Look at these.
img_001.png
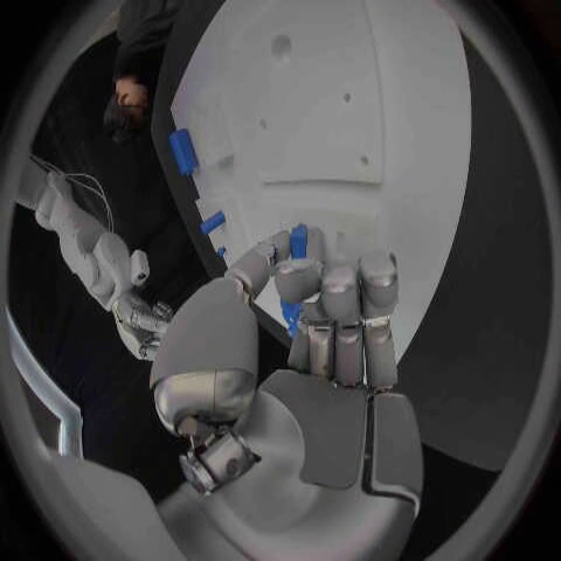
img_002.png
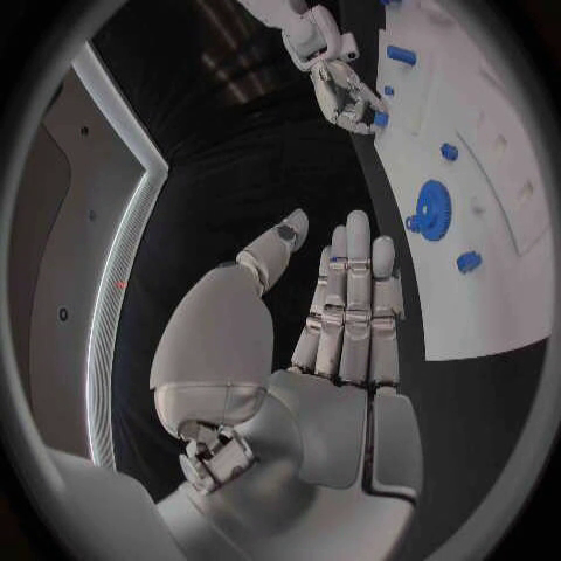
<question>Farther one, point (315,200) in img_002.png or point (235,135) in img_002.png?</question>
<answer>point (235,135) in img_002.png</answer>
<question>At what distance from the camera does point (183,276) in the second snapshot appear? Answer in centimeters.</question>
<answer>about 80.9 cm</answer>
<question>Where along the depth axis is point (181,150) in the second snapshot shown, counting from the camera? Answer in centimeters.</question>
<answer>about 117.1 cm</answer>
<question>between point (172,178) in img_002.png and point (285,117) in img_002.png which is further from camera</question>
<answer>point (172,178) in img_002.png</answer>
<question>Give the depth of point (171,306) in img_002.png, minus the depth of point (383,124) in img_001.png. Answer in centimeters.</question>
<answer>70.3 cm</answer>
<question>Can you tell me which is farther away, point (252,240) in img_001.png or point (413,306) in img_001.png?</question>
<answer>point (252,240) in img_001.png</answer>
